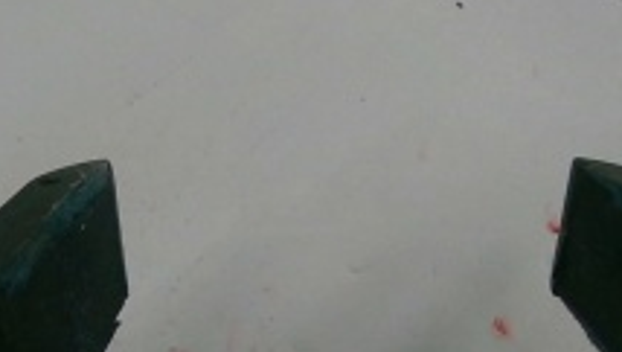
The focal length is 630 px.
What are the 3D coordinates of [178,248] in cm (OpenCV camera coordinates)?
(-3.5, 1.9, 16.4)

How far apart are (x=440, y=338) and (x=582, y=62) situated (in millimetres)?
92

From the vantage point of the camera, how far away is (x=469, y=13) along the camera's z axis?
19.9 cm

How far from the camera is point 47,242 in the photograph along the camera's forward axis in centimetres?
8.1

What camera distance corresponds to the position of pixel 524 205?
0.509 feet

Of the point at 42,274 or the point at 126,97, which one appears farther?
the point at 126,97

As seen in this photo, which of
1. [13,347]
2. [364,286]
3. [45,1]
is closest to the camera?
[13,347]

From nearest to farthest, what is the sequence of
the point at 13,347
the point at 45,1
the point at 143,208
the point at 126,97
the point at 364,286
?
the point at 13,347, the point at 364,286, the point at 143,208, the point at 126,97, the point at 45,1

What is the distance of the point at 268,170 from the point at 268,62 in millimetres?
42

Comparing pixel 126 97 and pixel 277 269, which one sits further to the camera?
pixel 126 97

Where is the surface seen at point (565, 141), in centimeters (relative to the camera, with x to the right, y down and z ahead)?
(6.6, -0.9, 16.4)

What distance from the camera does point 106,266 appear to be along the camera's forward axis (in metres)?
0.099

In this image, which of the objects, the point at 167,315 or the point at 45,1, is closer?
the point at 167,315

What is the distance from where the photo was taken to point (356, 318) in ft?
0.474

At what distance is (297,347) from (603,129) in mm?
97

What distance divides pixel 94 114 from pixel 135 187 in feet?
0.118

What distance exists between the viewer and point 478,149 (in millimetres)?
167

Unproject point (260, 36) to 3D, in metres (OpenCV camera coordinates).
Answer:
(-0.016, -0.045, 0.209)

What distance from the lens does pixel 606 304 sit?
94 millimetres

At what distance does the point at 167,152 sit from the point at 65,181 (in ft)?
0.290

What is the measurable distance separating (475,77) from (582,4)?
4.2 centimetres

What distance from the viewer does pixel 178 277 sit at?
0.159m

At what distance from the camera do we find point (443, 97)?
0.180 m
